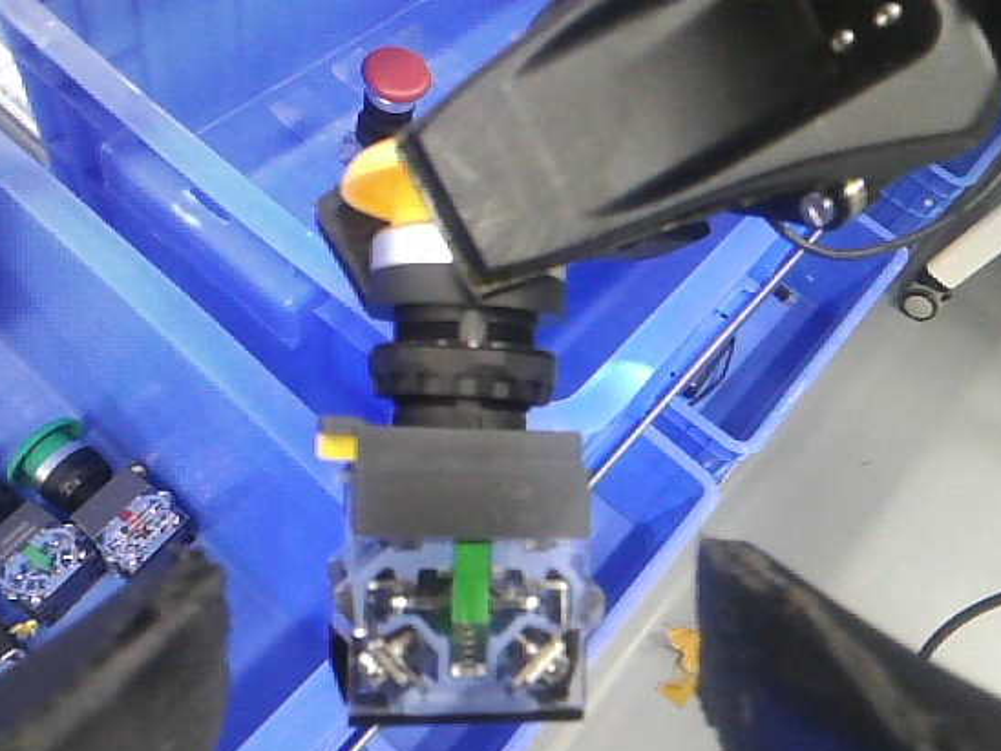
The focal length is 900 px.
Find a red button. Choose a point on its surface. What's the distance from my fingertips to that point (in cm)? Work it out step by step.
Where the fingertips would meet: at (451, 656), depth ≈ 11.6 cm
Red button: at (399, 74), depth ≈ 50.1 cm
Ahead = object depth − fingertip depth = 50.1 − 11.6 = 38.5 cm
Right of the fingertips ≈ -3.0 cm
Down from the fingertips ≈ -21.4 cm
Distance = √(ahead² + right² + down²) = √(38.5² + (-3.0)² + (-21.4)²) = 44.1 cm
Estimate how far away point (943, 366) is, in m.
1.731
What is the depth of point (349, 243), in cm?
18.6
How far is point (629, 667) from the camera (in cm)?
129.3
